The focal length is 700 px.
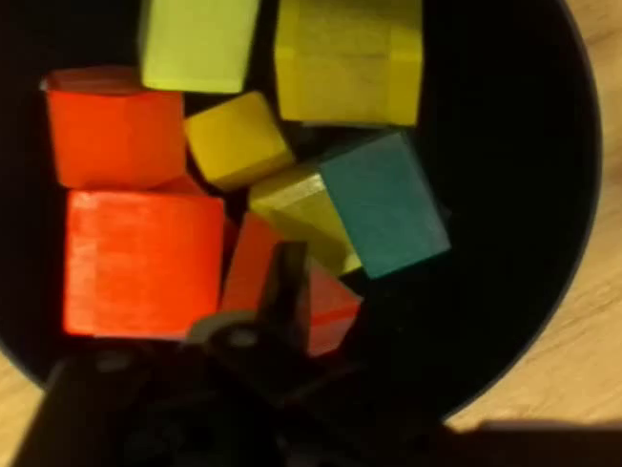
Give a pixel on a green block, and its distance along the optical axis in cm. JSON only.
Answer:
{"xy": [386, 202], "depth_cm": 20.6}

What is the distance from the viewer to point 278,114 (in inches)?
9.06

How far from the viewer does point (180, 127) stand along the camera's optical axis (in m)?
0.207

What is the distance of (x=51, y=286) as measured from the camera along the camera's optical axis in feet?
0.677

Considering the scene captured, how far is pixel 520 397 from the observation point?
11.24 inches

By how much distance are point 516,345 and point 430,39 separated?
0.097 metres

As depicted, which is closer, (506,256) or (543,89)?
(543,89)

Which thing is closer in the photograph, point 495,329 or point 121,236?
point 121,236

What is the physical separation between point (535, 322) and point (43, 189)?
0.483ft

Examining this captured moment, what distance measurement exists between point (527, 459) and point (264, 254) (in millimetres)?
135

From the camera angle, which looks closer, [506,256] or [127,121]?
[127,121]

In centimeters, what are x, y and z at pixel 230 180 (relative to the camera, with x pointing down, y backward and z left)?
(-1.7, -22.3, 2.5)

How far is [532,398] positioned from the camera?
286 millimetres

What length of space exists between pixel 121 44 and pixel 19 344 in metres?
0.092

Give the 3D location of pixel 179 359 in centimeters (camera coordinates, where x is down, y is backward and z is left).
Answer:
(2.1, -11.9, 2.1)

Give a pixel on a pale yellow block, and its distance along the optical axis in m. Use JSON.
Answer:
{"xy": [200, 29], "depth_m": 0.190}

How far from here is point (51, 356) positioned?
0.642 ft

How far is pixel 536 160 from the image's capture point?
0.672 feet

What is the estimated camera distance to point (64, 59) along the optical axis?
20.7cm
